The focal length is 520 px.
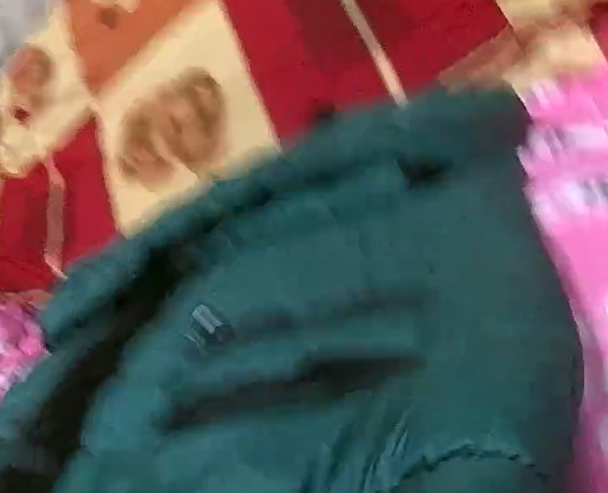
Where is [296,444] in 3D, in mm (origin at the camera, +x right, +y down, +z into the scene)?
(-3, 56, 141)

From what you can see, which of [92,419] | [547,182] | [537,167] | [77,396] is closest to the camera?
[92,419]

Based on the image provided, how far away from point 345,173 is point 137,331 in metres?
0.16

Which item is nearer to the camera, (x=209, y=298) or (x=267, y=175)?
(x=209, y=298)

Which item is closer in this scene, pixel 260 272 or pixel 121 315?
pixel 260 272

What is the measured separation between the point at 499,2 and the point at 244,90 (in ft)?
0.96

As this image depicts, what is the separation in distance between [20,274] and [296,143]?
597 mm

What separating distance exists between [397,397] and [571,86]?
1.331 feet

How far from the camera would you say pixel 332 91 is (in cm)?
54.5

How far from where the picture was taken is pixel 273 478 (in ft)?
0.45

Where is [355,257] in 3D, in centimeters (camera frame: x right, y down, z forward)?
(2.3, 0.5, 23.7)

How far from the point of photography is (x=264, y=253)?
30.1 centimetres

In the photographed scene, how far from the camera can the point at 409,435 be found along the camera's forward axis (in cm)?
11.5

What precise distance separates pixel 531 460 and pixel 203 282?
0.778ft

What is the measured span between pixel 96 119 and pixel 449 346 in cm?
74.0

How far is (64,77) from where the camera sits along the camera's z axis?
773 mm

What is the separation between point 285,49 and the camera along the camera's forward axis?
0.57m

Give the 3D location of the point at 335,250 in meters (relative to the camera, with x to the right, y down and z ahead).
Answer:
(0.015, 0.002, 0.256)

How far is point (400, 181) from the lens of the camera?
304 millimetres

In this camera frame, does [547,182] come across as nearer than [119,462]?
No

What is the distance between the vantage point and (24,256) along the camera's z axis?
0.77m

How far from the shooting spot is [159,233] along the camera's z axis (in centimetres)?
36.9

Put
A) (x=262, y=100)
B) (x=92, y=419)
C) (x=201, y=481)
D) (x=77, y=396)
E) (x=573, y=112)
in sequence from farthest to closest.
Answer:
1. (x=262, y=100)
2. (x=573, y=112)
3. (x=77, y=396)
4. (x=92, y=419)
5. (x=201, y=481)
